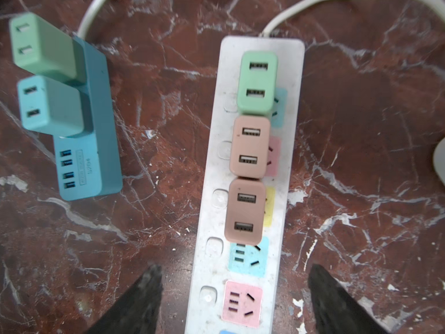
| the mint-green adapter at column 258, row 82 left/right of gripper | right |
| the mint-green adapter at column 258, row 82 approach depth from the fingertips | 82 mm |
